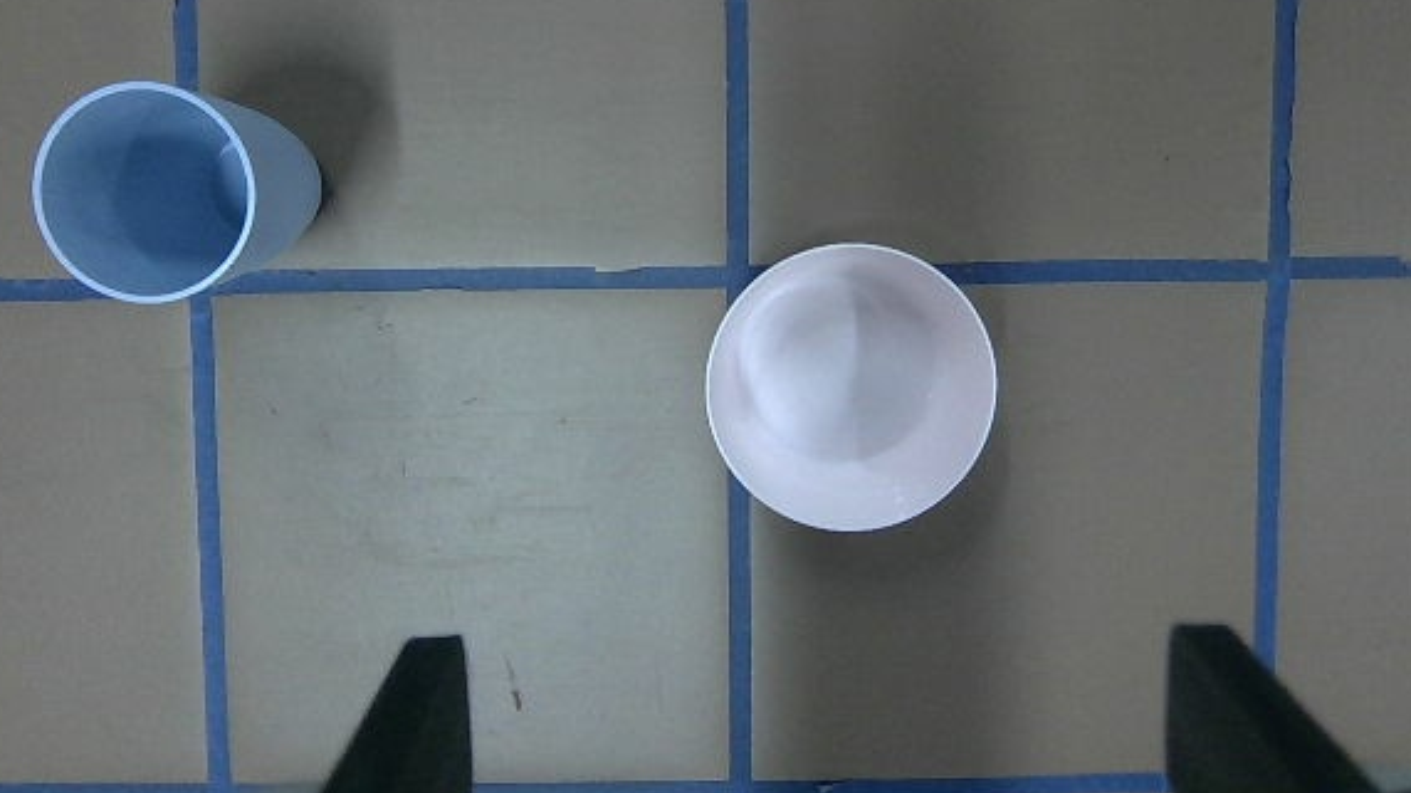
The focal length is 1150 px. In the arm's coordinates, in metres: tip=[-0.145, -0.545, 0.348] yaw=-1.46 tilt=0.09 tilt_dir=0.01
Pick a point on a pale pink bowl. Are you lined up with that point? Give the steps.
Pale pink bowl: pixel (853, 384)
Going straight down, the gripper lands at: (750, 352)
Gap right in the image ≈ 0.045 m
Gap up in the image ≈ -0.016 m
Image right, in the arm's axes = (cos(yaw), sin(yaw)) = (cos(-1.46), sin(-1.46)) = (0.111, -0.994)
Image up, in the arm's axes = (-sin(yaw), cos(yaw)) = (0.994, 0.111)
Move = gap right × image right + gap up × image up = 0.045 × (0.111, -0.994) + (-0.016) × (0.994, 0.111) = (-0.011, -0.047) m
Target = tip + move = (-0.145, -0.545) + (-0.011, -0.047) = (-0.156, -0.592) m
Length of the move = √((-0.011)² + (-0.047)²) = 0.048 m
Lined up (within 0.02 m)? 0.048 ≥ 0.02, so no
